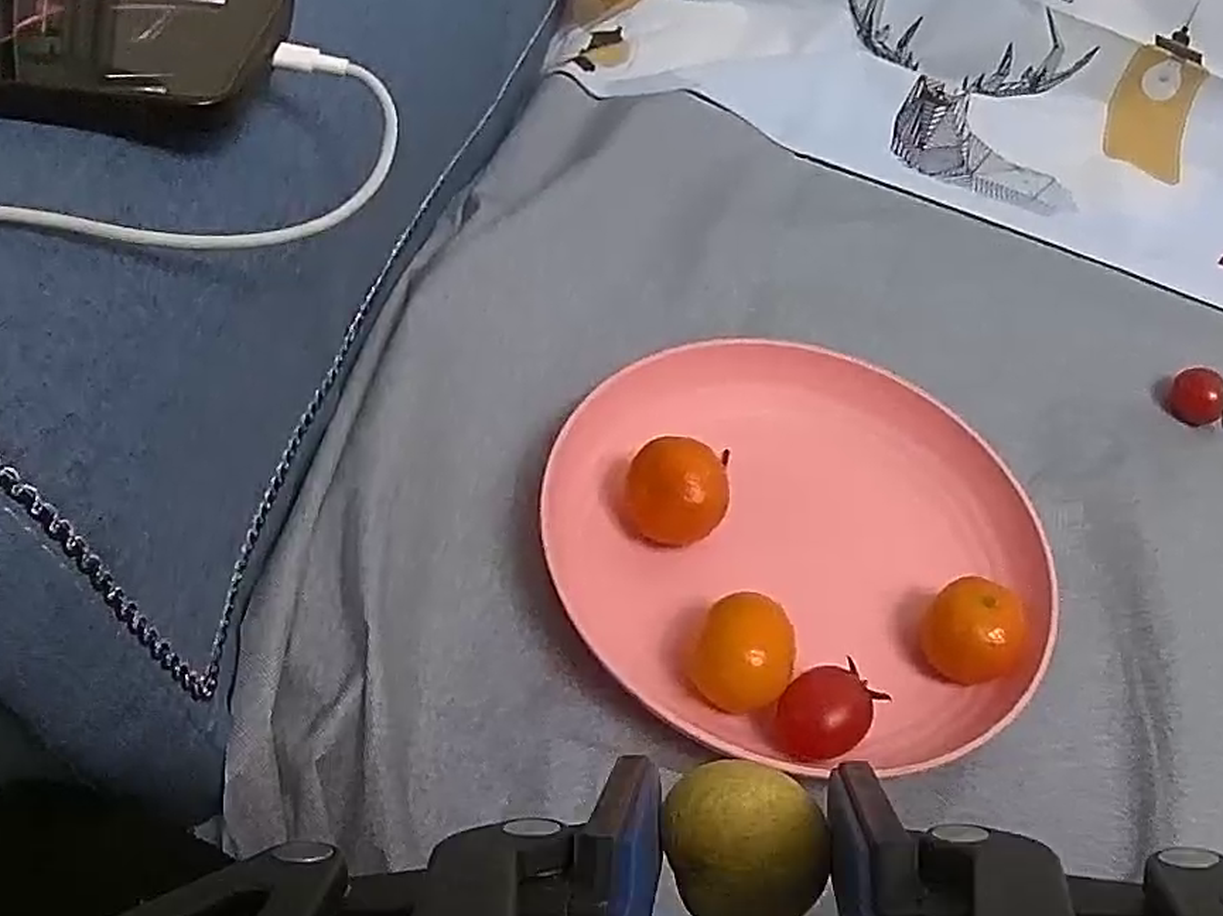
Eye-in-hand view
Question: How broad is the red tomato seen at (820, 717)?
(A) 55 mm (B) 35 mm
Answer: B

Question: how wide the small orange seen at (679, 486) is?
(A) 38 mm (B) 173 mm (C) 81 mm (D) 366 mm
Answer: A

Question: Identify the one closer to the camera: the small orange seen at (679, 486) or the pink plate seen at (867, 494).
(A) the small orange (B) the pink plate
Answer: A

